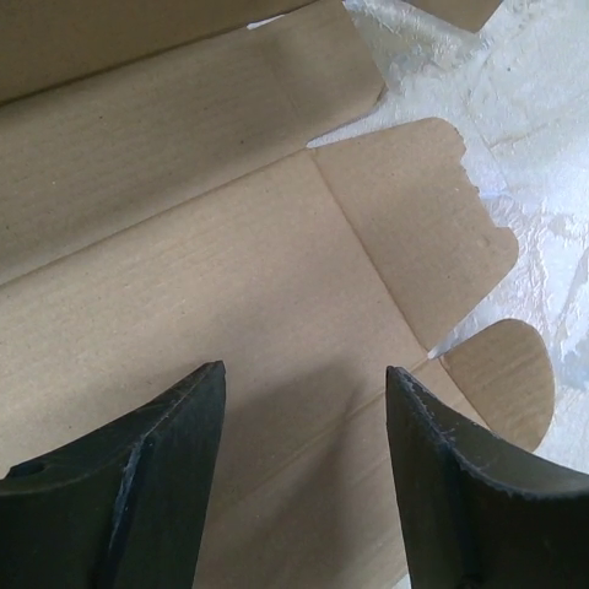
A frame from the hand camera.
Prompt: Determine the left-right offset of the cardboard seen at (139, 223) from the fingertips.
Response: left 5.3 centimeters

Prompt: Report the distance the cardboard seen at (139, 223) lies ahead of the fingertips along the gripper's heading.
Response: 3.9 centimeters

